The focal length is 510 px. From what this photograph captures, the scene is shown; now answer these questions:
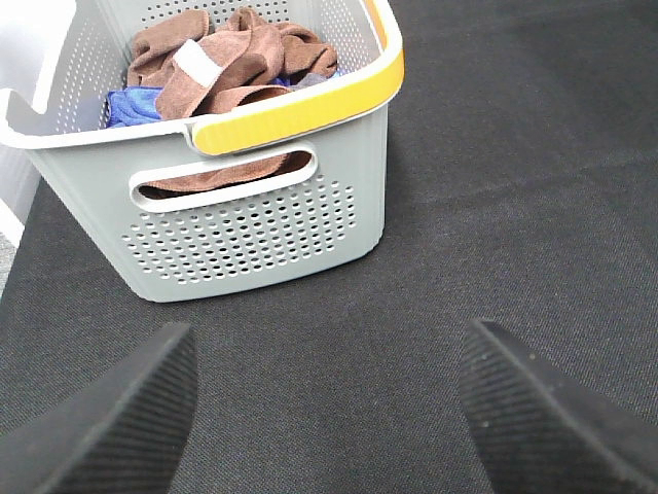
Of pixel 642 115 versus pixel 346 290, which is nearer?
pixel 346 290

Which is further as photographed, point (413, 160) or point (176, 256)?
point (413, 160)

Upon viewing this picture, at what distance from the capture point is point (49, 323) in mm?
440

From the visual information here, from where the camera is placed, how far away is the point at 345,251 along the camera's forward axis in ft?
1.419

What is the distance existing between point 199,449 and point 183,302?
0.419 feet

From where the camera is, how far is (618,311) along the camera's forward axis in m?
0.396

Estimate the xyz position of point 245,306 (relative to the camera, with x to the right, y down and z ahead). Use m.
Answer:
(-0.070, 0.070, 0.433)

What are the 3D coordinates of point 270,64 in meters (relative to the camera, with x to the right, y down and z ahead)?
(-0.060, -0.170, 0.540)

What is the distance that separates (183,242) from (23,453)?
32.2cm

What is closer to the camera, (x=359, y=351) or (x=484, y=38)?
(x=359, y=351)

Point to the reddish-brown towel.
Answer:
(242,57)

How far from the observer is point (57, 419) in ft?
0.248

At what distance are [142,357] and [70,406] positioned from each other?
0.65 inches

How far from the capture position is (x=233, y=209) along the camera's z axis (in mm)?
363

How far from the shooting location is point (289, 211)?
14.81 inches

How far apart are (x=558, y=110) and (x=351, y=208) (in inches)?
12.05

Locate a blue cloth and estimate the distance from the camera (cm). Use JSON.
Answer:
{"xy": [129, 106], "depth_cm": 49.5}

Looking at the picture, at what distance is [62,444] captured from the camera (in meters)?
0.069

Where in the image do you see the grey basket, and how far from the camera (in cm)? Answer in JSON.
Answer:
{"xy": [258, 220], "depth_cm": 37.6}

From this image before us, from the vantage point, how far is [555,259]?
0.432 metres
